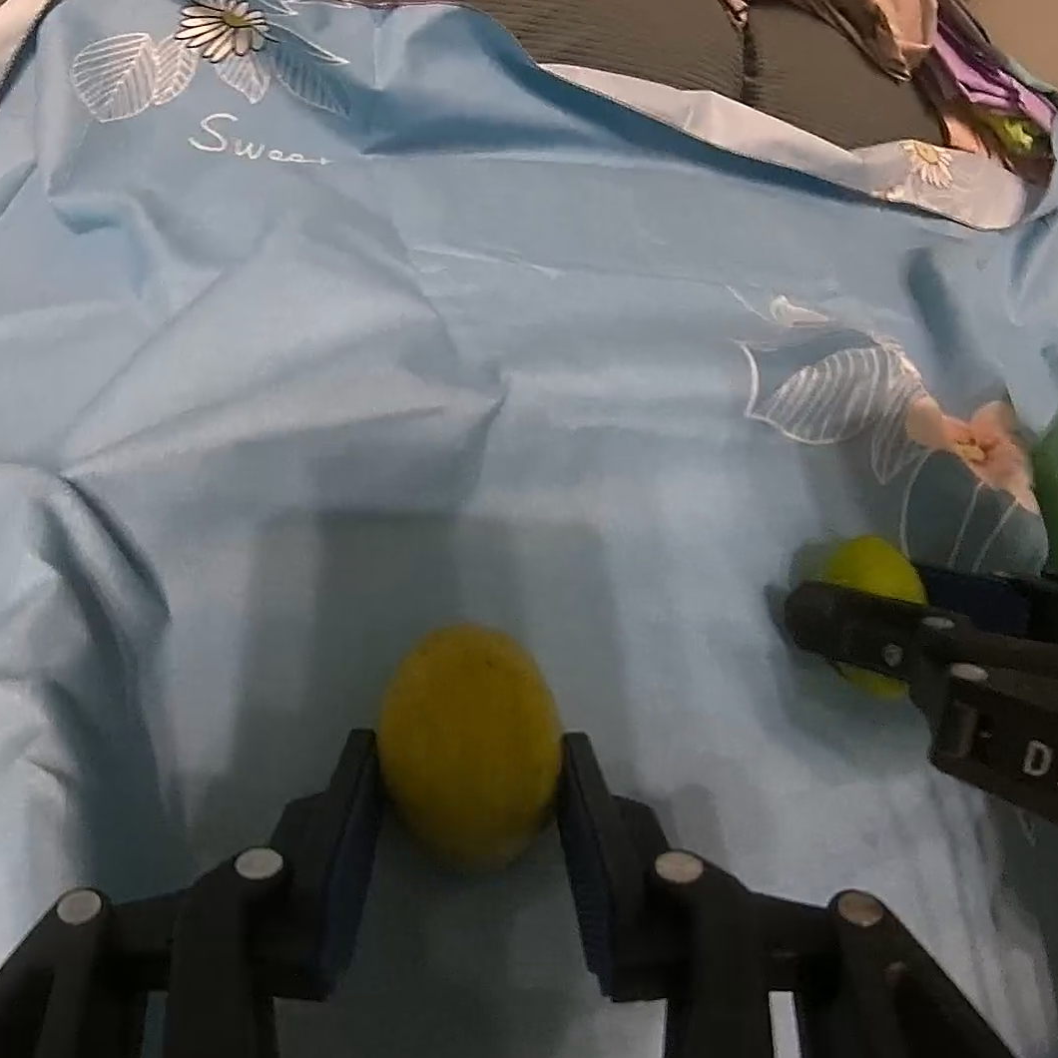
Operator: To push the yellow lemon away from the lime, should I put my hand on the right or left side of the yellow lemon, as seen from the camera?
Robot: Right
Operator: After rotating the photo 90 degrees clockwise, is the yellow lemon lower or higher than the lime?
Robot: Higher
